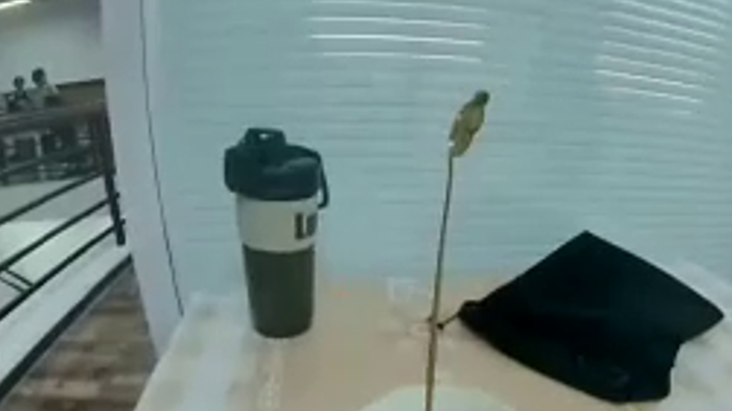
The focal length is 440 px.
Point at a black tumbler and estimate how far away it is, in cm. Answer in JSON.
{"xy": [278, 182], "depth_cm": 37.8}
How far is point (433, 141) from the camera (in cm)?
59.3
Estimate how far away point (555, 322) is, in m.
0.446
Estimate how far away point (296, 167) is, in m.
0.385
